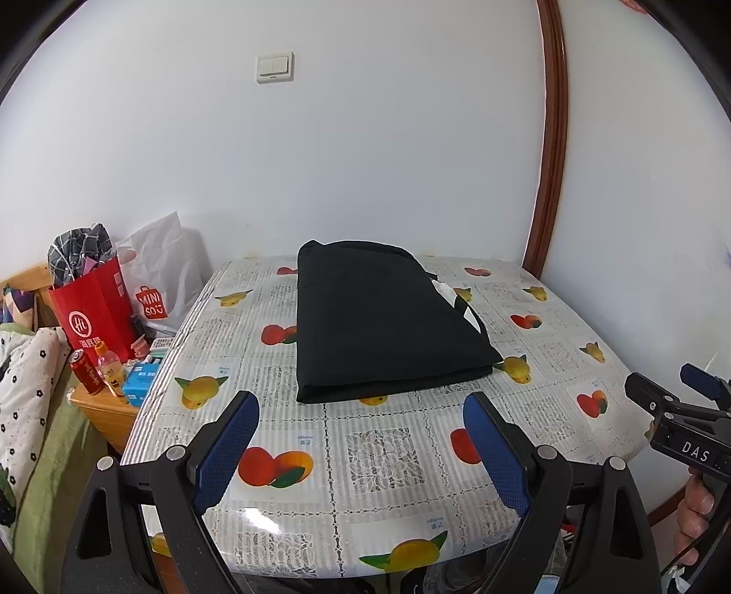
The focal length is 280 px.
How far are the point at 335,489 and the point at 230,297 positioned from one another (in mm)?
423

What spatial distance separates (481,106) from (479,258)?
458 millimetres

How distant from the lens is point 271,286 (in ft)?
1.879

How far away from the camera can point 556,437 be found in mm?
285

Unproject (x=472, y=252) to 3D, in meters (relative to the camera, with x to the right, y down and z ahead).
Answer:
(0.331, -0.188, 0.780)

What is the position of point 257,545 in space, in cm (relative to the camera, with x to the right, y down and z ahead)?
(-9.4, 20.8, 17.7)

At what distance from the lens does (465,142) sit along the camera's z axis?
1.965 ft

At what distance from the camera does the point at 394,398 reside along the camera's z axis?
0.350 m

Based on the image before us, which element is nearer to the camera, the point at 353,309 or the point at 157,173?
the point at 353,309

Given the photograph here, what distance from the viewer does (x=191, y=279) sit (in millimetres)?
637

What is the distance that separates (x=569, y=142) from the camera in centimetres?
53.5

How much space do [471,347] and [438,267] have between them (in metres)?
0.397

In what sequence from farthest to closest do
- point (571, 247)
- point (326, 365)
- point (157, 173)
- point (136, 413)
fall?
point (571, 247), point (157, 173), point (136, 413), point (326, 365)

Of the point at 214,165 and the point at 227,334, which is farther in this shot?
the point at 214,165

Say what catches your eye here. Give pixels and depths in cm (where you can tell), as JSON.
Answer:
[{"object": "red bag", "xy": [94, 311]}, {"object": "table", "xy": [375, 462], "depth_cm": 27.3}, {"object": "black cloth", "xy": [384, 325], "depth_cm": 38.2}, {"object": "white bag", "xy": [158, 279], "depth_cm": 55.3}]

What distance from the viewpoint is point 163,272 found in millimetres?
559

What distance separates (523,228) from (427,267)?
14.91 inches

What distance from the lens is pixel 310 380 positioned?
314 millimetres
